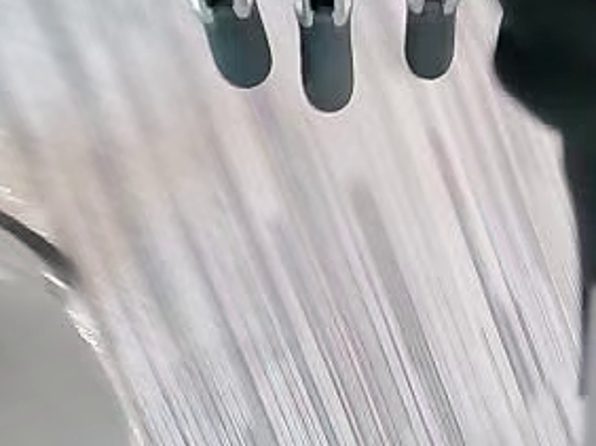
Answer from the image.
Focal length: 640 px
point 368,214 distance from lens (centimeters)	66
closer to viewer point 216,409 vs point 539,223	point 216,409
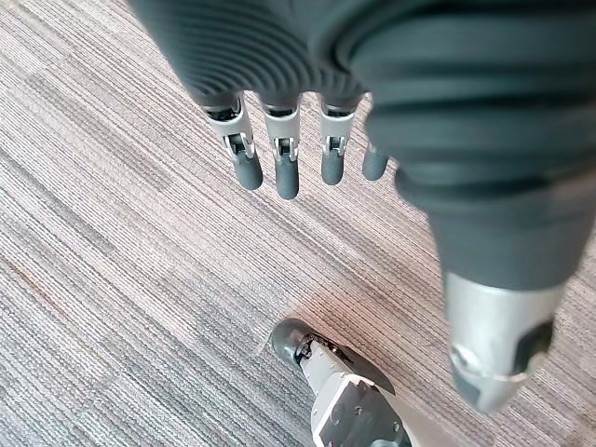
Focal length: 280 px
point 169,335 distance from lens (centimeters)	46
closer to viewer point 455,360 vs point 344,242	point 455,360
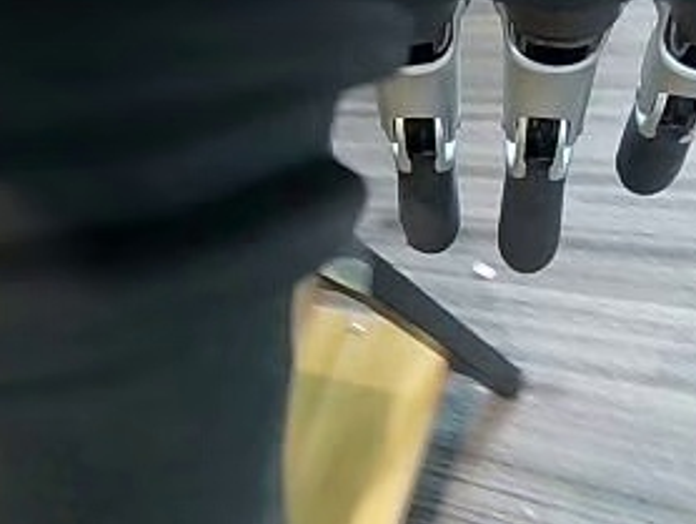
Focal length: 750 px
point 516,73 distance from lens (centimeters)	12
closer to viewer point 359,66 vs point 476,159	point 359,66
